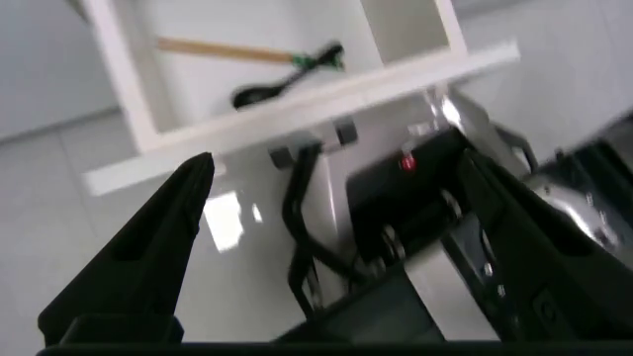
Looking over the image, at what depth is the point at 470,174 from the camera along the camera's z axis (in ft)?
0.39

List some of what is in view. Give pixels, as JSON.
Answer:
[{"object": "drawer", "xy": [296, 109]}, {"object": "spoon", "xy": [263, 93]}]

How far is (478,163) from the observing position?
0.12 m

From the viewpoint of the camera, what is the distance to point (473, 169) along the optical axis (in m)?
0.12
